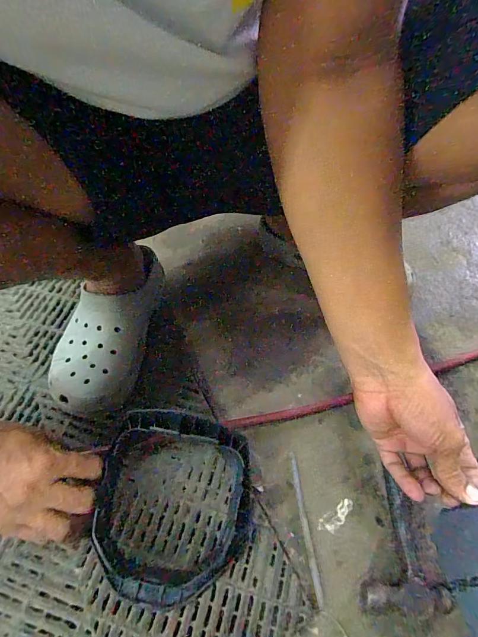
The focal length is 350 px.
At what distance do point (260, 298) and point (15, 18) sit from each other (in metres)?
0.475

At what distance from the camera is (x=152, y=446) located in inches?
17.41

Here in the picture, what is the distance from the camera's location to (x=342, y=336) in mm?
308

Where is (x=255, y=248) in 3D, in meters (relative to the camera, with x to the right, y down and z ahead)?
(0.030, -0.123, 0.623)

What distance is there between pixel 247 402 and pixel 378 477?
19.0 centimetres

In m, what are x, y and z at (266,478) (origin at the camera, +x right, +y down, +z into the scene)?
(0.034, 0.200, 0.439)

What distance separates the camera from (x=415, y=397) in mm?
288

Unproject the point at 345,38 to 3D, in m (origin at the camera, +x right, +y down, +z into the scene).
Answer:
(0.065, -0.172, 0.217)

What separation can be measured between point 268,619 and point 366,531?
0.141 m

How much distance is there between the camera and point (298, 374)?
526 millimetres

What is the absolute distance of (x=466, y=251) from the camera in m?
0.670

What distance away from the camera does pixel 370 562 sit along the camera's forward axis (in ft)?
1.276

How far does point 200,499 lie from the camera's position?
41.5cm

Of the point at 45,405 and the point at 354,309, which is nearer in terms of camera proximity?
the point at 354,309

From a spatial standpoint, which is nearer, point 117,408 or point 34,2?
point 34,2

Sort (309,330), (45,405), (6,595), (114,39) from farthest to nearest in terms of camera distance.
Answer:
1. (309,330)
2. (45,405)
3. (6,595)
4. (114,39)

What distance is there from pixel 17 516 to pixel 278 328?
403 mm

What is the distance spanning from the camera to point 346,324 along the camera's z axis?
0.302 metres

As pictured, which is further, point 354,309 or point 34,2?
point 354,309

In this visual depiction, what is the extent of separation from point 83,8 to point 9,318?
1.683 ft

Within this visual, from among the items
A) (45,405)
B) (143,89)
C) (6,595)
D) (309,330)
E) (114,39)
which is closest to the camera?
(114,39)

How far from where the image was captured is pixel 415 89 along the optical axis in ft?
0.804

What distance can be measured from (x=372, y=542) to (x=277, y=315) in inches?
12.98
